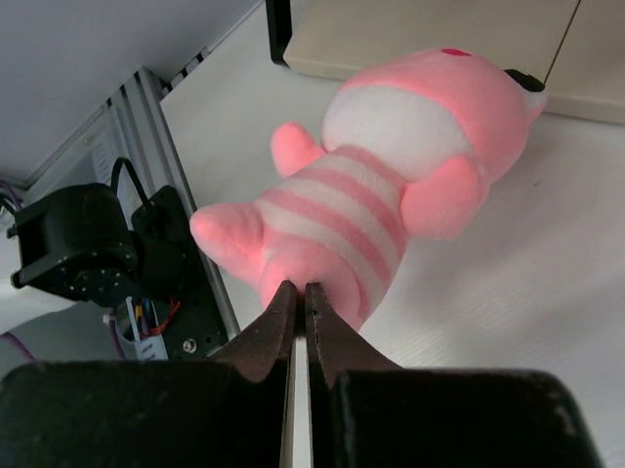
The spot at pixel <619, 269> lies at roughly 0.24m from the camera.
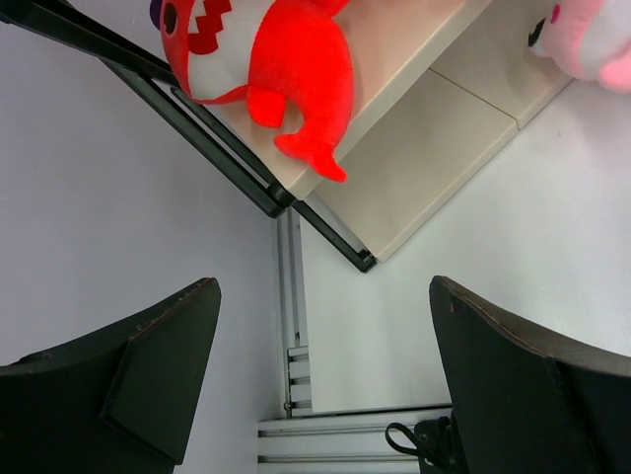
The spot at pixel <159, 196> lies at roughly 0.46m from the camera.
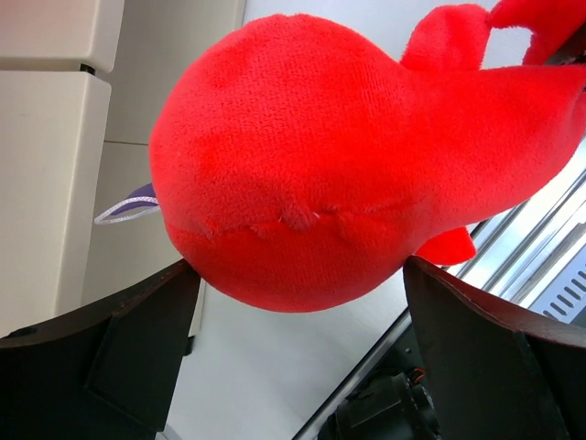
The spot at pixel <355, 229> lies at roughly 0.11m from the camera.
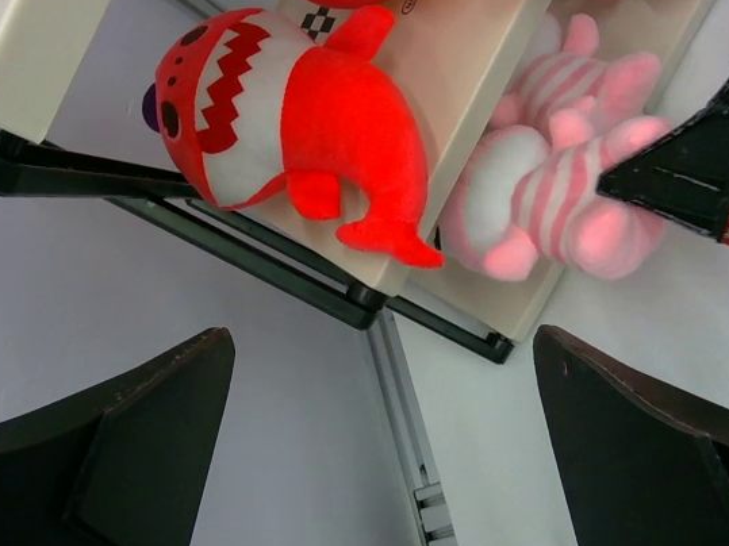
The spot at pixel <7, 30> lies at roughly 0.15m from the camera.
